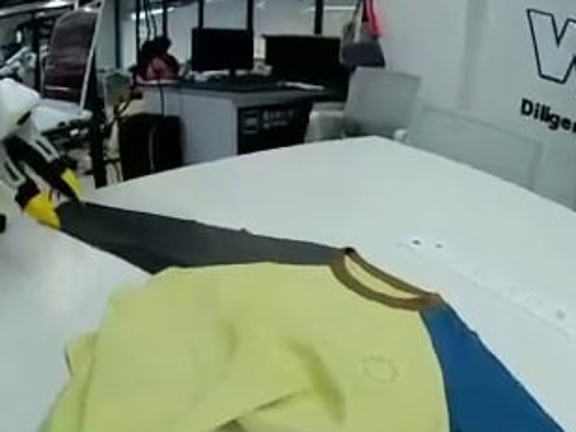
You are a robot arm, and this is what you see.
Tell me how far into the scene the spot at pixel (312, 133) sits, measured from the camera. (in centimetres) ~242.9 centimetres
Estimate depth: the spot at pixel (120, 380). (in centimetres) ~23.8 centimetres
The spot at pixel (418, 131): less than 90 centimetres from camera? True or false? false
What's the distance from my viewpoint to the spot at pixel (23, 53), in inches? ~137.0 inches
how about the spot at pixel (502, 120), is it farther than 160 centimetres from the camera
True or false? true
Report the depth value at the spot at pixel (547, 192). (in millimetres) ~2174 millimetres
